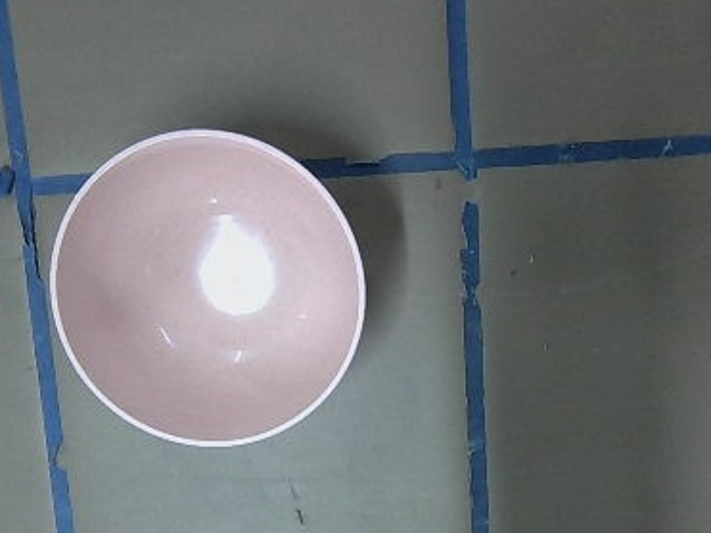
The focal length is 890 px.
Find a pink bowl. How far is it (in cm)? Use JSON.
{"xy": [209, 278], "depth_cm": 47.9}
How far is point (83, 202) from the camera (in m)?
0.408
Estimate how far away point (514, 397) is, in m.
0.489
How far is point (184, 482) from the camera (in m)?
0.508
